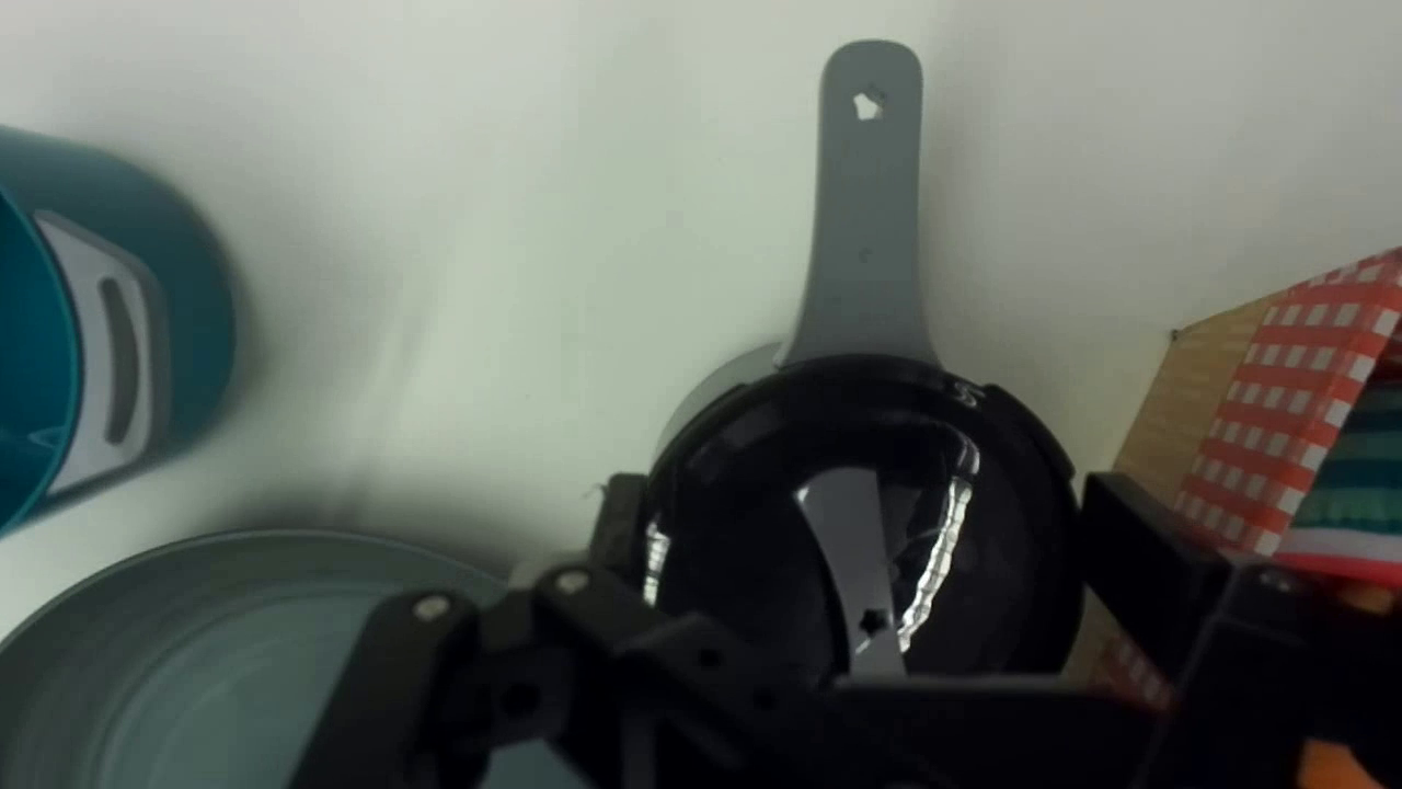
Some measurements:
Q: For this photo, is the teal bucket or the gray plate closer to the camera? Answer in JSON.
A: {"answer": "teal bucket"}
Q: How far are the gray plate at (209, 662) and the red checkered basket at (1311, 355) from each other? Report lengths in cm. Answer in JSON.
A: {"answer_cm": 33.8}
